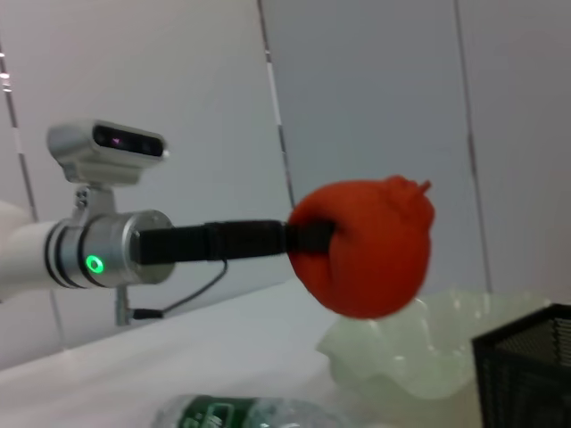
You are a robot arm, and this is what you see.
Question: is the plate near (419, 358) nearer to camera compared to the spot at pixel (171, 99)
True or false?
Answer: true

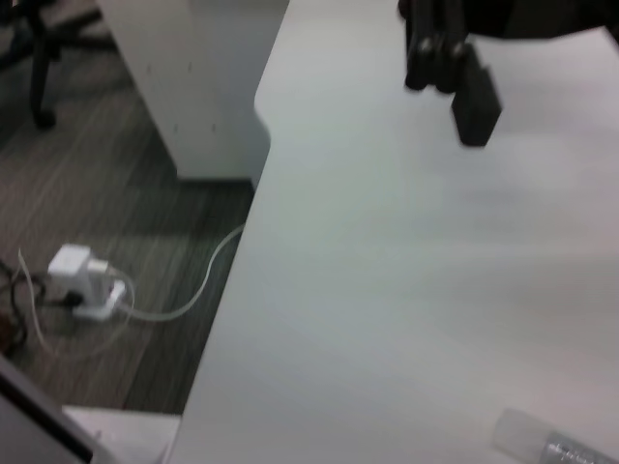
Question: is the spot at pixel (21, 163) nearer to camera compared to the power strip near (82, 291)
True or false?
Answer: false

